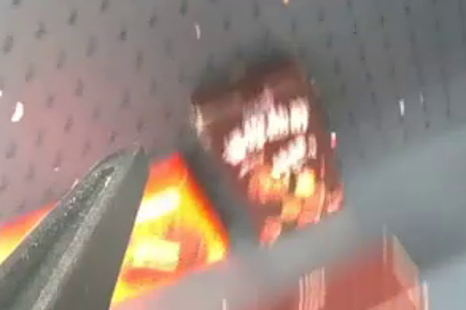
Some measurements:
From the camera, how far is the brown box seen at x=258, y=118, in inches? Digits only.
15.8
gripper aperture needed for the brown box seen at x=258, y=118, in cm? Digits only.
8.5
